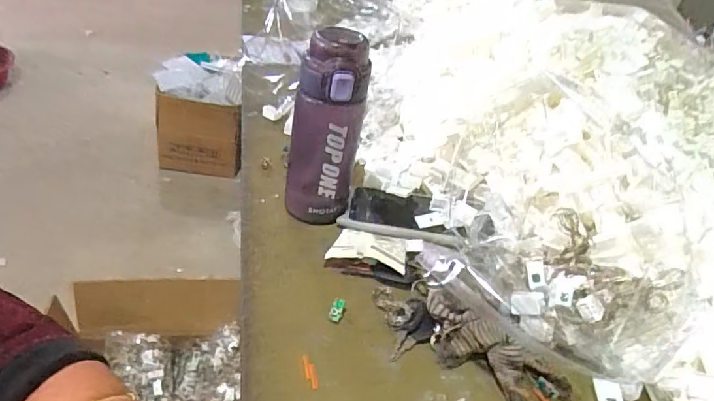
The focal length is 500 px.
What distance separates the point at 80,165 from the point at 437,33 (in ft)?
4.24

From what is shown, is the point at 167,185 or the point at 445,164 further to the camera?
the point at 167,185

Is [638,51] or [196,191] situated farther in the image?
[196,191]

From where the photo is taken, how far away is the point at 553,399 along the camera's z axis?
42.4 cm

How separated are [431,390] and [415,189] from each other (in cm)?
26.3

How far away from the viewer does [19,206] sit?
1.65 metres

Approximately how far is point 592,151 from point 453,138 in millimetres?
152

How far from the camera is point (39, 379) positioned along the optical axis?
262 millimetres

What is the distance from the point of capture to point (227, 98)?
1.63 m

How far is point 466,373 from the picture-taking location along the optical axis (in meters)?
0.44

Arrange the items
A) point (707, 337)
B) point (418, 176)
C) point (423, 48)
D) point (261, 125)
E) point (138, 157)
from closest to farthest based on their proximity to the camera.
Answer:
1. point (707, 337)
2. point (418, 176)
3. point (261, 125)
4. point (423, 48)
5. point (138, 157)

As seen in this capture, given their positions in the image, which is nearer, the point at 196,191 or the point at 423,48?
the point at 423,48

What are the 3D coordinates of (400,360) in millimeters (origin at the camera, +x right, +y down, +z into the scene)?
(36, 138, 439)

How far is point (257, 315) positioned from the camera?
44.2cm

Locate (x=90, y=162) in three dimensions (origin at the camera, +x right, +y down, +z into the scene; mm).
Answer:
(-941, -133, 1685)

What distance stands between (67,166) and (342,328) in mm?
1615

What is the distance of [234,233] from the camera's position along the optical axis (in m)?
1.58

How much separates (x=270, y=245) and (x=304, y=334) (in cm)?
11.7

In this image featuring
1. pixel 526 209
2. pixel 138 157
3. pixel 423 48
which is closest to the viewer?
pixel 526 209

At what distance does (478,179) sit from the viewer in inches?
23.73

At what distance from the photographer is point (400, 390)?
0.42 m

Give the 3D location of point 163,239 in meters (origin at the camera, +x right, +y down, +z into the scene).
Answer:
(-0.602, 0.120, 1.507)

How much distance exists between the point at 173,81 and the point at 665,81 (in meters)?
1.45
